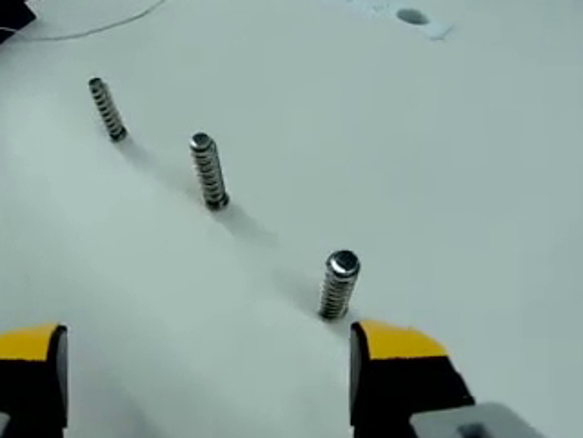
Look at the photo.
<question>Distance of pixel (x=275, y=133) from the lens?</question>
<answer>29.1 cm</answer>
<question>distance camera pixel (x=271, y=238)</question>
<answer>23.7 cm</answer>
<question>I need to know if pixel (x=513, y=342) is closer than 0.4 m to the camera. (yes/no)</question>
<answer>yes</answer>
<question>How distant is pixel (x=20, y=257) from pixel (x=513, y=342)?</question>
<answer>32.7 cm</answer>
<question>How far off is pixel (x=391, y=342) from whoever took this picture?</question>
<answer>10.1 cm</answer>
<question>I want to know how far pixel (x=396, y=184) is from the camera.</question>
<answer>25.9 cm</answer>
